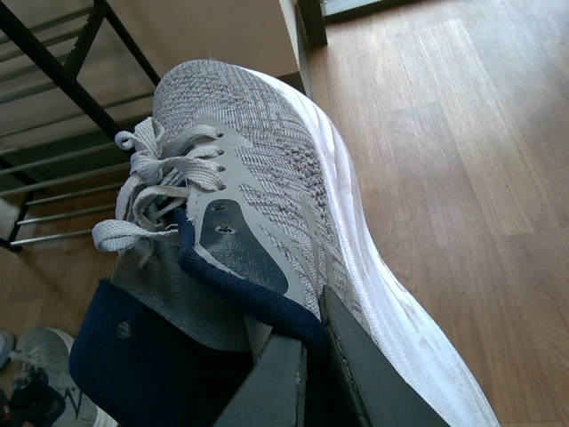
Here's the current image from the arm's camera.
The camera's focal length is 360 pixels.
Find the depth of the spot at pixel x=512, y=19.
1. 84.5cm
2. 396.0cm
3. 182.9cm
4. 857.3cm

1. 84.5cm

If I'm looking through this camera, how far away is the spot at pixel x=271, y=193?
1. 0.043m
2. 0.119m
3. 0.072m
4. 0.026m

2. 0.119m

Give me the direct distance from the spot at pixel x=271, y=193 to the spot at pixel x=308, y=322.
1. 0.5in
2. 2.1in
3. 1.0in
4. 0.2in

2. 2.1in

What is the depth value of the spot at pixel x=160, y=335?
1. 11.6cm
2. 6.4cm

1. 11.6cm

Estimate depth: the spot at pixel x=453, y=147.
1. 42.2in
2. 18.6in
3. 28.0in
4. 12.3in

3. 28.0in

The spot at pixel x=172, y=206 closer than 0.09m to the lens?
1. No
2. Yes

1. No

